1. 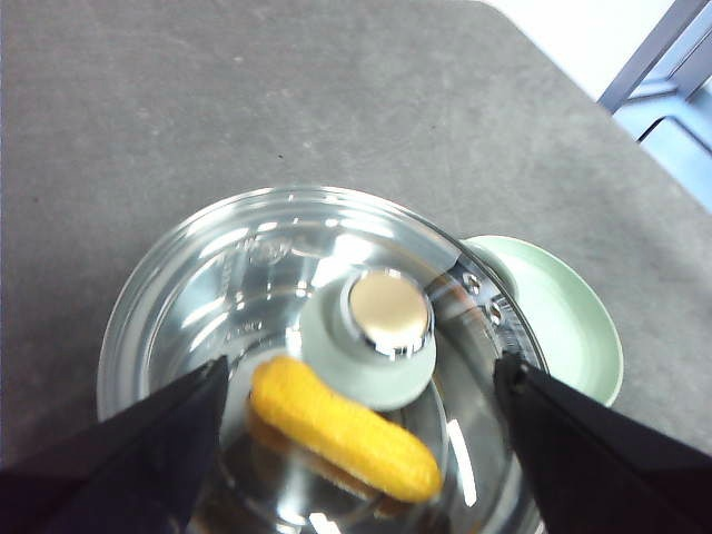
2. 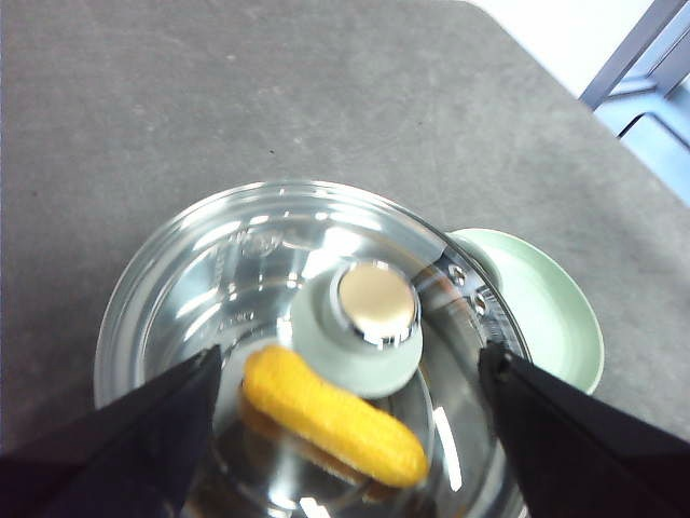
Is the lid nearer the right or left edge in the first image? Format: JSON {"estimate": "left"}
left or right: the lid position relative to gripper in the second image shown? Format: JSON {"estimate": "left"}
